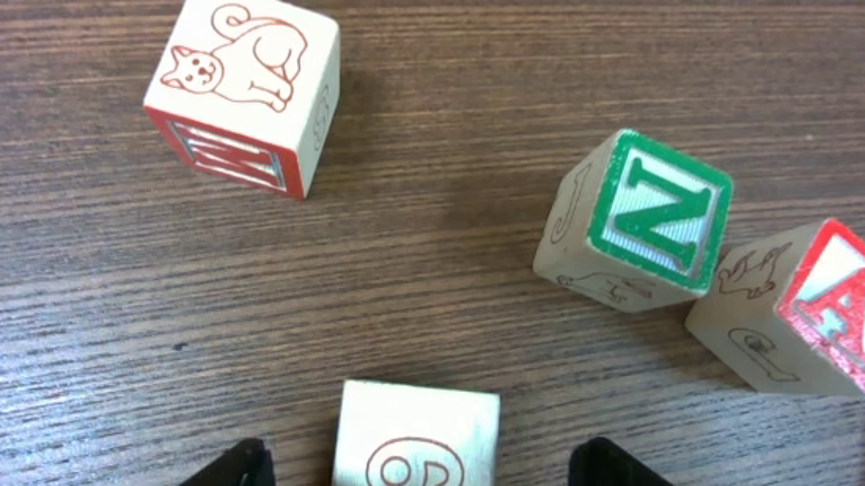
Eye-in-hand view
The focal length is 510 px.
If this photo were mirrored horizontally, which would appear on the left, the small wooden cube at (804,315) or the green-topped cube at (637,219)? The small wooden cube.
Turning the picture 90 degrees anticlockwise into portrait, which half would hold the green-topped cube at (637,219), the bottom or top? Top.
If someone crossed the small wooden cube at (804,315) over to the gripper's opposite side, would it move left or right as seen by the camera? Left.
